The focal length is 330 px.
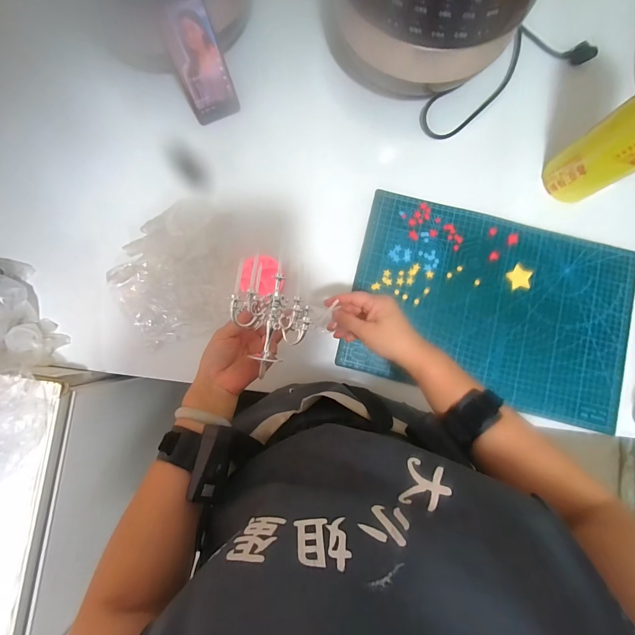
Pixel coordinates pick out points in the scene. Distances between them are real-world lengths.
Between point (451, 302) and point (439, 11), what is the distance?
0.388 m

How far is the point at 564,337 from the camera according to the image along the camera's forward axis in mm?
547

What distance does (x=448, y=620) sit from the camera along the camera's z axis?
17.3cm

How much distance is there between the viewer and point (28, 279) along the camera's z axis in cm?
51.5

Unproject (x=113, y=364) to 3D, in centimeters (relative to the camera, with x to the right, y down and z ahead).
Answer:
(-32.1, 7.3, 51.4)

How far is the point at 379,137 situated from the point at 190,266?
477 millimetres

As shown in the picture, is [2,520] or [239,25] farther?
[239,25]

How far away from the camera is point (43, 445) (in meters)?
0.415

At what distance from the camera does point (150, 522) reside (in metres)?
0.308

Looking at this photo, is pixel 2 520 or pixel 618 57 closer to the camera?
pixel 2 520

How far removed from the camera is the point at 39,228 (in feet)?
1.723

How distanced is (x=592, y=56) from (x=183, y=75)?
27.30 inches

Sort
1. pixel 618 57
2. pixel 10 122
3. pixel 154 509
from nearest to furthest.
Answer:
pixel 154 509
pixel 10 122
pixel 618 57

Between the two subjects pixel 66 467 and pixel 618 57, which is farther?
pixel 618 57

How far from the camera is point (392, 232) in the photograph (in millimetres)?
547

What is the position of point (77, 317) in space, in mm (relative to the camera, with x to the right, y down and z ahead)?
(-387, -2, 521)

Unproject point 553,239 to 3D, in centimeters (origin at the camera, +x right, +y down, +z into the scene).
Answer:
(39.7, -13.3, 55.9)

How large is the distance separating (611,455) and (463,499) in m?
1.507

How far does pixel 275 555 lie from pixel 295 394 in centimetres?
25.0

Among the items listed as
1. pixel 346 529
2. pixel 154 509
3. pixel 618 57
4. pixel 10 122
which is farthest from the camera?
pixel 618 57

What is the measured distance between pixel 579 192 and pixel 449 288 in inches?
9.98

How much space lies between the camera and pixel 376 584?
0.193 metres

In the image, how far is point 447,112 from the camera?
2.117ft
